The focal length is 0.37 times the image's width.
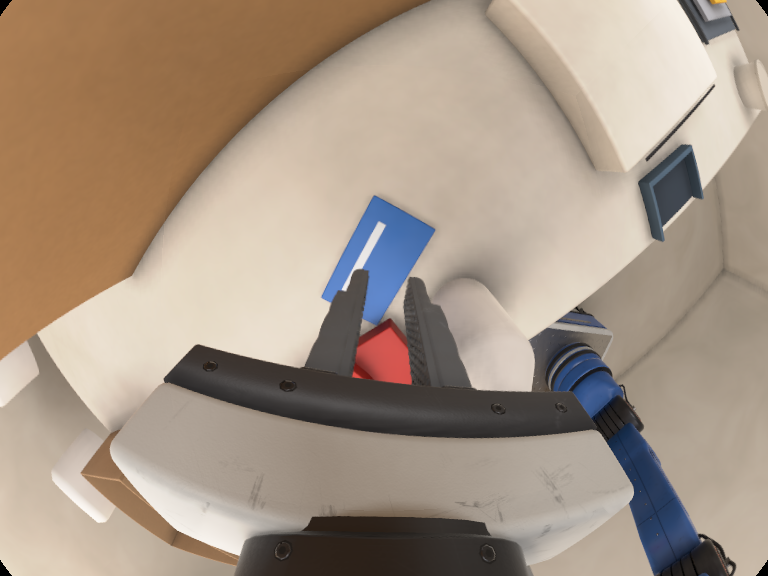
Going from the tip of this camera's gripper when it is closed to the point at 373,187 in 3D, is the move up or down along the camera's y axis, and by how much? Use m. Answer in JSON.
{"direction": "up", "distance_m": 0.095}

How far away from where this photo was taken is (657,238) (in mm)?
246

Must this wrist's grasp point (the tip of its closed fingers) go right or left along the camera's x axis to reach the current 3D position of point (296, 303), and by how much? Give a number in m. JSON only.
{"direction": "left", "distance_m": 0.098}

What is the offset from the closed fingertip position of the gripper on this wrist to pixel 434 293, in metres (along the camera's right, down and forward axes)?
(0.051, 0.005, 0.085)

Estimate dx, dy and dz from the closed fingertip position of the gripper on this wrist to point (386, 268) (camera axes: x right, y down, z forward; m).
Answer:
(0.001, -0.020, 0.073)

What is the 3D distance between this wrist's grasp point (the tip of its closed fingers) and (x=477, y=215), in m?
0.127

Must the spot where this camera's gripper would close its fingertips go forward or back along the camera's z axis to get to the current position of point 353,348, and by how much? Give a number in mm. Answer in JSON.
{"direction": "back", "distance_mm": 98}

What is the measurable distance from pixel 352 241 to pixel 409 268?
0.204 feet

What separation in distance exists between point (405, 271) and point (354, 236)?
0.061 m

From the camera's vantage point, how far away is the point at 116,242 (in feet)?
0.634

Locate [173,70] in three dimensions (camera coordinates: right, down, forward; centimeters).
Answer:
(-12.1, -12.5, 9.6)

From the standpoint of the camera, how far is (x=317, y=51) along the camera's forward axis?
18.2 centimetres

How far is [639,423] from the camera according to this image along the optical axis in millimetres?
460

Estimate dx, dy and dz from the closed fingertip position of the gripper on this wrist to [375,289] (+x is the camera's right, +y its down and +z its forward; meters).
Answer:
(-0.011, 0.001, 0.081)

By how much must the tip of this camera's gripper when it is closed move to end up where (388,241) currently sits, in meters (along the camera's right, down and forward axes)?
(0.002, -0.045, 0.062)

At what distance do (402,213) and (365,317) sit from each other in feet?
0.379

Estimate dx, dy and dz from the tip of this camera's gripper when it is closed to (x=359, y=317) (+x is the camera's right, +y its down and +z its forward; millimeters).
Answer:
(-14, 14, -73)

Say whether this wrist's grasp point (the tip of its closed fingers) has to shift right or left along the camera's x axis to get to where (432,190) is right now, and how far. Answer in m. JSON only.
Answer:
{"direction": "right", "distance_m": 0.044}

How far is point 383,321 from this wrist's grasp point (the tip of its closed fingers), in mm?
104

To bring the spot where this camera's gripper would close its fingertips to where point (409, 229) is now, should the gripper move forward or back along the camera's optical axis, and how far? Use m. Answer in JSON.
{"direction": "forward", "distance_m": 0.058}
